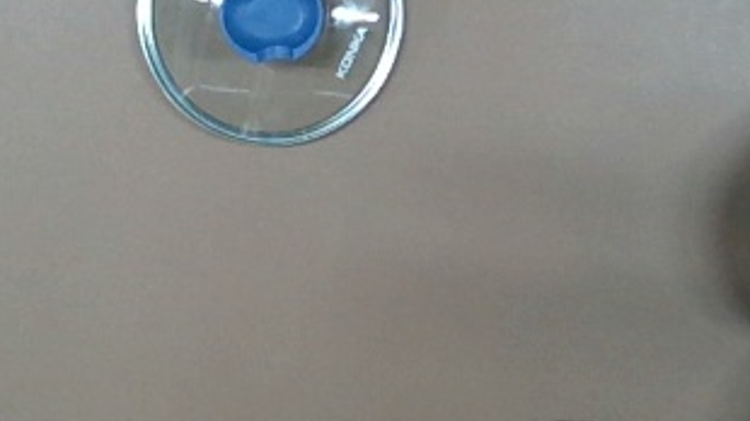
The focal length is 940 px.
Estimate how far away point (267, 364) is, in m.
0.640
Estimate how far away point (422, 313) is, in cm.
64.3
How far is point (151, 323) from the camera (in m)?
0.632
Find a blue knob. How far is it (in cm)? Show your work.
Pixel: (272, 8)
Edges: (220, 18), (324, 10)
Span in pixels = √((324 - 220)² + (18 - 10)²) = 104 px
Physical span ≈ 6.3 cm
Distance = focal length · physical span / span in pixels = 940 · 6.3 / 104 = 56.9 cm
